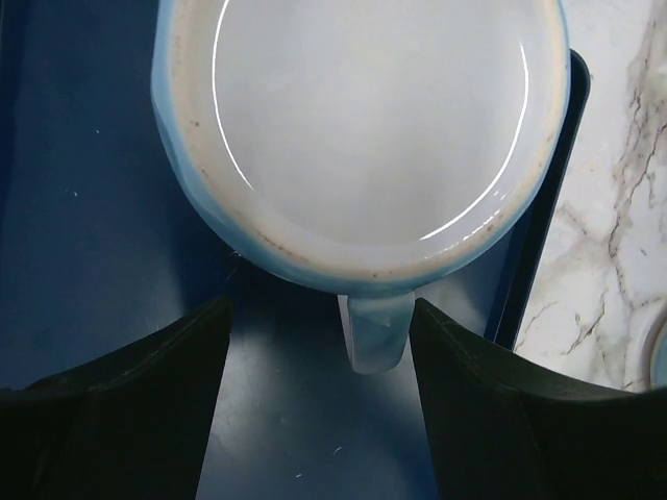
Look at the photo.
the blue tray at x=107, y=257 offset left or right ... left by 3.2 inches
